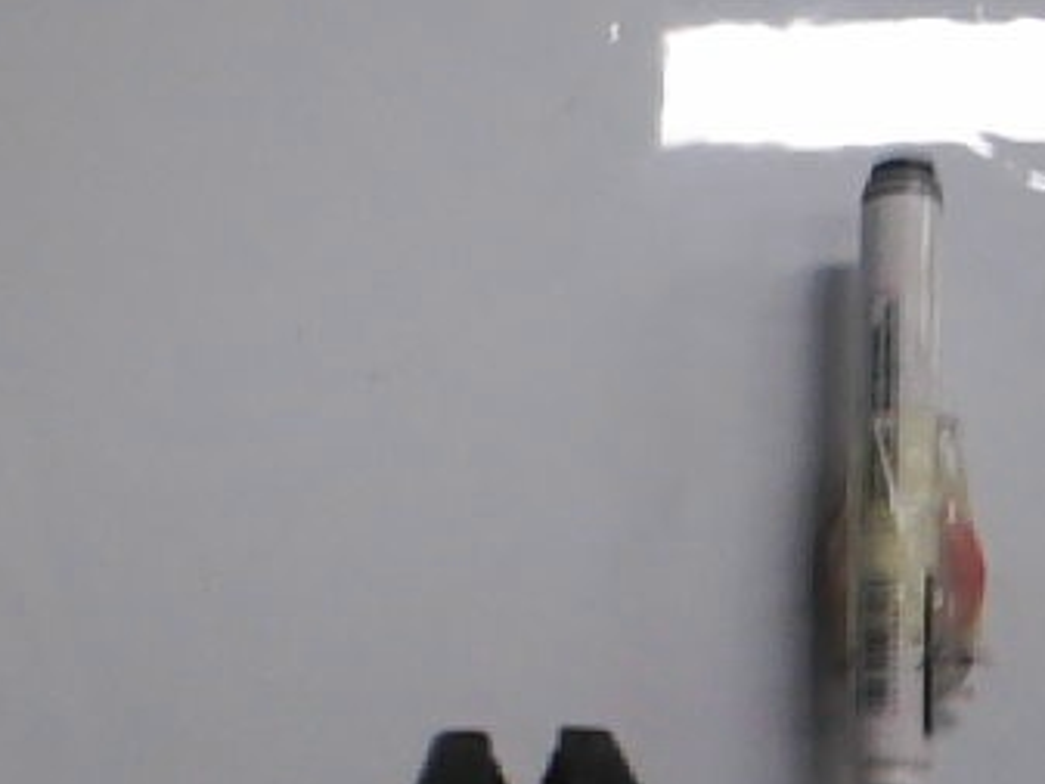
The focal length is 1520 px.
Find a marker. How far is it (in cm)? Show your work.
Position in the image: (897, 453)
Edges: (851, 543), (938, 543)
Size in the image = 938 − 851 = 87 px
Real size ≈ 1.5 cm
Distance = focal length × real size ÷ size in the image = 1520 × 1.5 ÷ 87 = 26.2 cm
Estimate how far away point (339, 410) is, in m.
0.30
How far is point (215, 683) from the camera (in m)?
0.29
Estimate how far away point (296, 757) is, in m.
0.28
